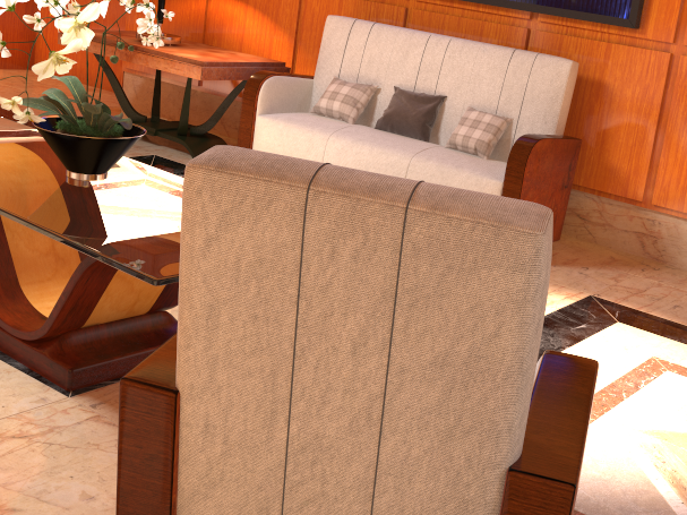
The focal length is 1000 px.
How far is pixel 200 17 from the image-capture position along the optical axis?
666cm

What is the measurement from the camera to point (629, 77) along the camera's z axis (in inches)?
192

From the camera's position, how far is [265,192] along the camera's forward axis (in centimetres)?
144

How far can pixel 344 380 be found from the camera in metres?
1.51

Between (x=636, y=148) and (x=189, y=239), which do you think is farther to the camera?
(x=636, y=148)

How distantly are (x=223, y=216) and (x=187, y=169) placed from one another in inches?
3.4

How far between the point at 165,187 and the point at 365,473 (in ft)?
5.91

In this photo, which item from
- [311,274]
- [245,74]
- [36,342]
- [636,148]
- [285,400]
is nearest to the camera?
[311,274]

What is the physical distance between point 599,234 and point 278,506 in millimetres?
3843

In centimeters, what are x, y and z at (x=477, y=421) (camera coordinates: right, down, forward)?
(19, 24, 147)

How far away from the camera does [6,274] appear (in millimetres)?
3165

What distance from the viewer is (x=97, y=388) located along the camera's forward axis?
9.52 ft

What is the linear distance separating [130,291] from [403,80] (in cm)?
276

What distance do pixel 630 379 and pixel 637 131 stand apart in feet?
6.15

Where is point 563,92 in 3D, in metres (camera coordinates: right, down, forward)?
(1.08, -0.81, 4.83)

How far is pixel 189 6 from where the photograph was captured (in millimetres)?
6708

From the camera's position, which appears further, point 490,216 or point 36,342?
point 36,342

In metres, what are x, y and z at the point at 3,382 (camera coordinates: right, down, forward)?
(-0.93, 0.34, 2.87)

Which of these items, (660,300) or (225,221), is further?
(660,300)

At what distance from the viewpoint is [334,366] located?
1512 mm

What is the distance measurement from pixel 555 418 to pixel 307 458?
0.41 metres

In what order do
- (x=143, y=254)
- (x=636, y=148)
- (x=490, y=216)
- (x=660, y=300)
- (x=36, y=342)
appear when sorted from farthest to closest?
(x=636, y=148) → (x=660, y=300) → (x=36, y=342) → (x=143, y=254) → (x=490, y=216)

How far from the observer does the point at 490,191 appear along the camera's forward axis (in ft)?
15.2
